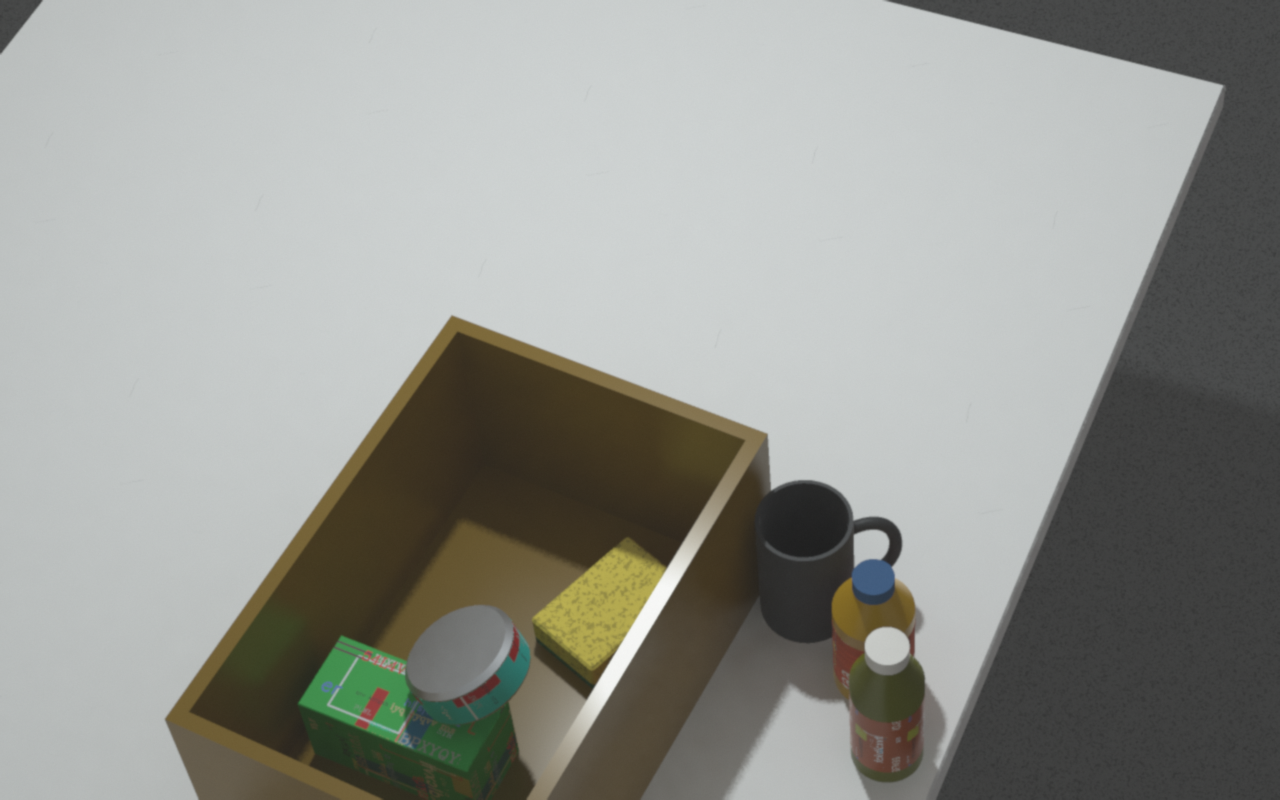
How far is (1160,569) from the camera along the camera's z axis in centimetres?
272.2

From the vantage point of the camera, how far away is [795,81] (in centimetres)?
230.3

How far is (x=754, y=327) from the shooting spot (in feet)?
7.022

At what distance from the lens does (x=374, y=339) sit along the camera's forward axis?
216.2 cm

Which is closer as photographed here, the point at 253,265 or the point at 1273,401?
the point at 253,265

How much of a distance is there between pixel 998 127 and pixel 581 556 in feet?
1.809

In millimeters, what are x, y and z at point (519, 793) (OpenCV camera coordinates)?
(-86, 282, 1893)

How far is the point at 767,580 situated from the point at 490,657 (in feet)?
0.742

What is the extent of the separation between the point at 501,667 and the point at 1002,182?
2.226 ft

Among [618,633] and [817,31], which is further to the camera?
[817,31]

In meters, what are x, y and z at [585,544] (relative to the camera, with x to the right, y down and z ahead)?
(-0.042, 0.110, 2.020)

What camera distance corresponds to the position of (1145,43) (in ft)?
10.417

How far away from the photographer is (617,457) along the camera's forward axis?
77.38 inches

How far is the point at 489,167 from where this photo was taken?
89.30 inches

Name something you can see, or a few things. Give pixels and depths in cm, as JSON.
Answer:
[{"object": "mug", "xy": [804, 534], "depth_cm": 196.2}, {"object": "box", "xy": [398, 732], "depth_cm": 184.8}]

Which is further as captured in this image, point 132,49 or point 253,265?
point 132,49

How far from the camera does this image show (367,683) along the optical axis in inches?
73.80

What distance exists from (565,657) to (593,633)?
0.028m
